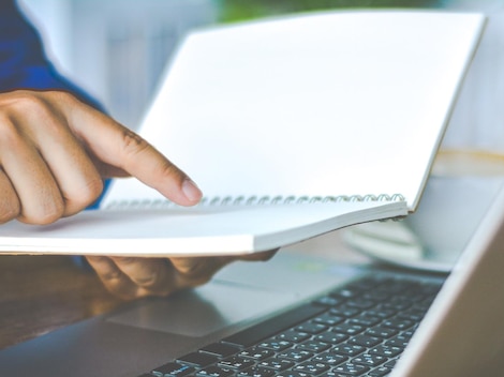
Query: Quick one: depth of the spiral wire binding @ x=252, y=200?
Result: Close to 630 millimetres.
Query: Length of the straight line joining the blank white page @ x=310, y=103 and the spiral wire binding @ x=252, y=200?
Result: My estimate is 77 millimetres.
Query: What depth would a depth sensor at the camera report for the blank white page @ x=310, y=103?
Result: I'd say 669 millimetres.
Query: how far away is point x=344, y=182 from point x=450, y=305
Result: Roughly 200 millimetres.
Query: Tell me the distance from the viewpoint to point x=450, y=305.
Result: I'd estimate 428 millimetres.
Query: Could you figure out which of point x=344, y=182 and point x=9, y=39 is farther away?
Result: It would be point x=9, y=39.
